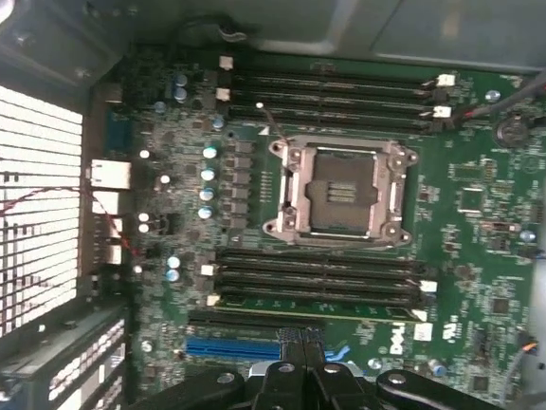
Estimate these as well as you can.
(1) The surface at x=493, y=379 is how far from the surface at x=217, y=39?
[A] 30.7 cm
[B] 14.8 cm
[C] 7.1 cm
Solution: [A]
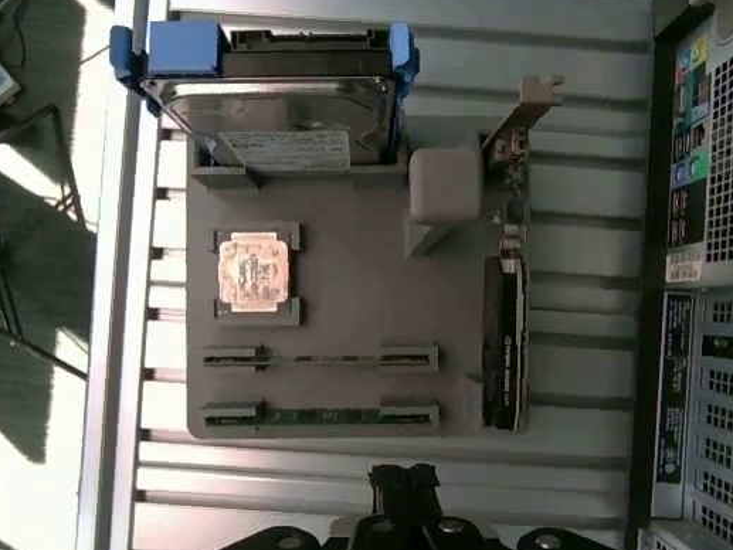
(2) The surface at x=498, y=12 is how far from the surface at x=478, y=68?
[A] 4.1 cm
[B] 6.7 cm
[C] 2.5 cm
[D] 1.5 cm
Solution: [A]
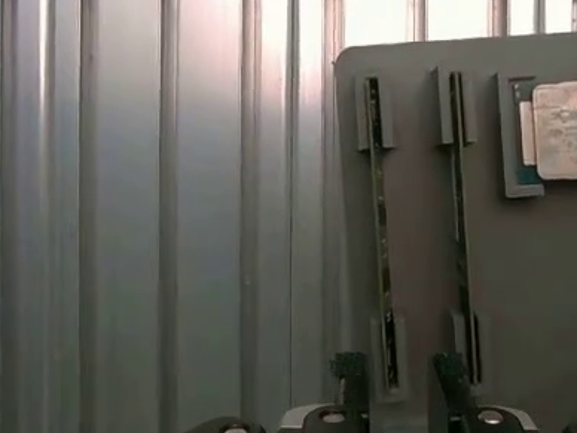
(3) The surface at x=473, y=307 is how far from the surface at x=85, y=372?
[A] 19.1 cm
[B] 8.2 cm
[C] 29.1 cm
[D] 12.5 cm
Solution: [A]
